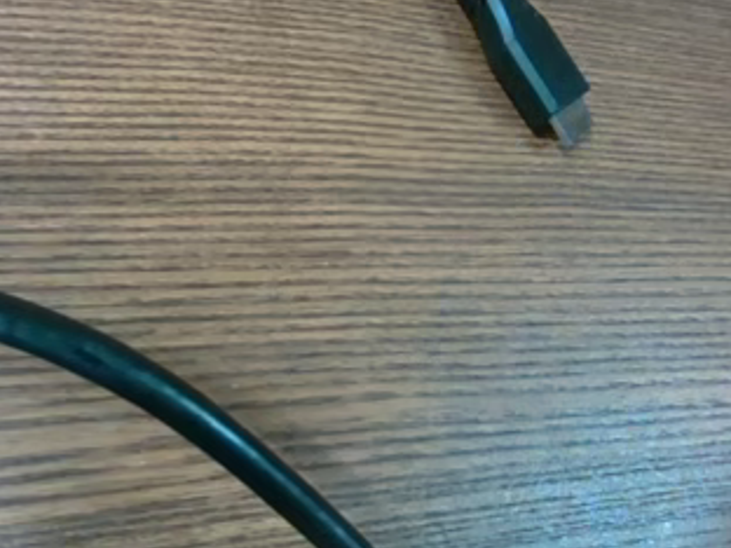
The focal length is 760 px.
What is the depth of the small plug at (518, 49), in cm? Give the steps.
Actual size ~ 1.4 cm
Endpoints: (492, 67), (551, 28)
Apparent size = sqrt((551 - 492)**2 + (67 - 28)**2) = 71 px
Distance = focal length * actual size / apparent size = 760 * 1.4 / 71 = 15.0 cm
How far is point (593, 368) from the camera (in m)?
0.158
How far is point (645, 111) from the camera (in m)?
0.177
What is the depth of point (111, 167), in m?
0.131
